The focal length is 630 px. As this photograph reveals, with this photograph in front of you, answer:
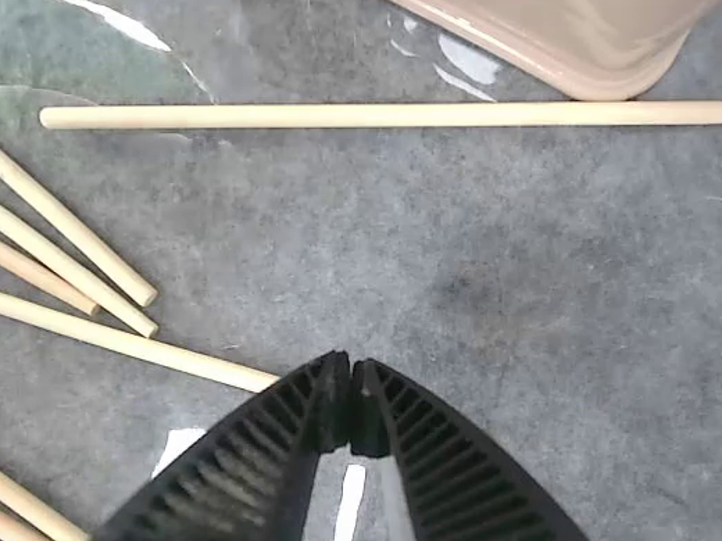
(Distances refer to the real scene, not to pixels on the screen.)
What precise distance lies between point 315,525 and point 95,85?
0.134 meters

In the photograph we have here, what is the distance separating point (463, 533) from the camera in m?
0.083

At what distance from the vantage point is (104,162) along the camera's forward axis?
0.176m

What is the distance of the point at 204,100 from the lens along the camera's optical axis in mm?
172

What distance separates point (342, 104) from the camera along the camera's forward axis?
16.7 centimetres

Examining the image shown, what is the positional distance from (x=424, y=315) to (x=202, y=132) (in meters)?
0.078

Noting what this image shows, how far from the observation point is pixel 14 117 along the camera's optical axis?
0.179m

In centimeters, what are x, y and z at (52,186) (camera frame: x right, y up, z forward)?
(-8.5, 2.3, 17.8)

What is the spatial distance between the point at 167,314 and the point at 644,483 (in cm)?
13.2

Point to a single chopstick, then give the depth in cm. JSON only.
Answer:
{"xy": [415, 115], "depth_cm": 16.4}

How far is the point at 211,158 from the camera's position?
0.172 meters

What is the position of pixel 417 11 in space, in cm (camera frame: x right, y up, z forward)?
(1.5, 6.7, 16.3)

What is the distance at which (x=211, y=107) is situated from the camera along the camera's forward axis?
0.561 feet

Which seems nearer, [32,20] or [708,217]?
[708,217]

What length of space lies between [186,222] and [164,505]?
0.098 meters

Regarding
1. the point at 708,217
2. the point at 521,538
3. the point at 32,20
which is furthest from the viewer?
the point at 32,20

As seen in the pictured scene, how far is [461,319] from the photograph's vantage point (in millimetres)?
164

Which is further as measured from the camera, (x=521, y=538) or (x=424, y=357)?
(x=424, y=357)
